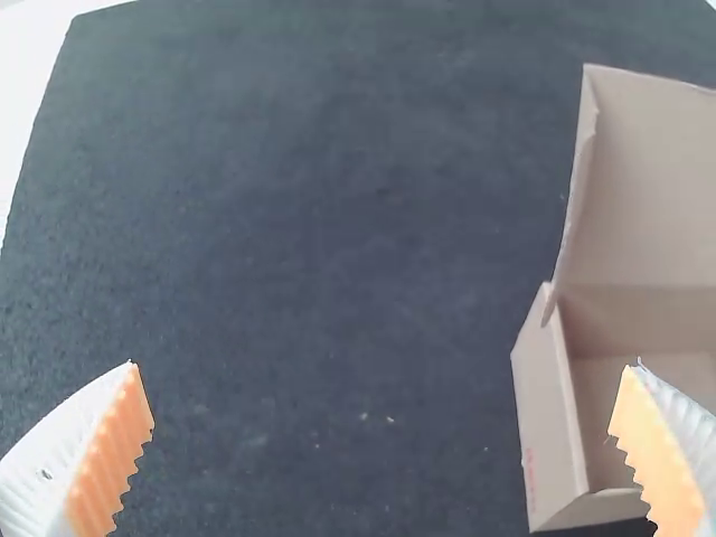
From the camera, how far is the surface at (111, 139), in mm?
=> 520 mm
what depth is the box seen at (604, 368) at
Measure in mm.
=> 410 mm
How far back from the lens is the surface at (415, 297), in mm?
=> 435 mm
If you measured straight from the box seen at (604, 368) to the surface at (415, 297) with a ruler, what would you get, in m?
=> 0.145 m
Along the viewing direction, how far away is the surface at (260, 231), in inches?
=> 18.2 in
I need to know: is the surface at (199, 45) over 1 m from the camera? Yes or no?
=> no
